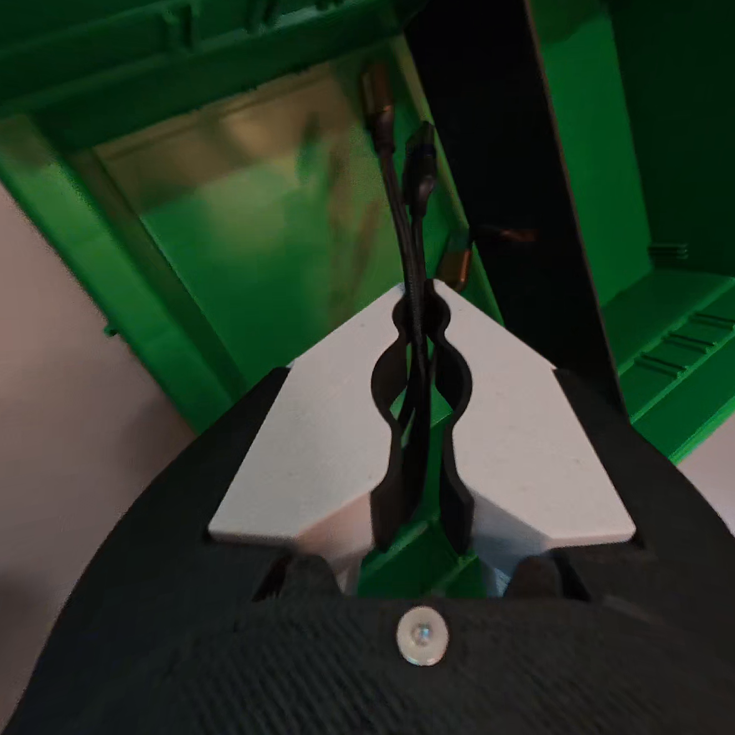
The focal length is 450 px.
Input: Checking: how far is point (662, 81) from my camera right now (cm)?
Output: 21.0 centimeters
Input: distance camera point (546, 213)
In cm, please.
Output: 15.9 centimeters
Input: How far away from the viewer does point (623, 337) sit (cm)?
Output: 24.0 centimeters
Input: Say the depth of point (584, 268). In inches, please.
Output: 6.2 inches
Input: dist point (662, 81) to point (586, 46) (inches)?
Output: 1.8 inches
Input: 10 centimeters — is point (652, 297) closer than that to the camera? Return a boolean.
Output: false
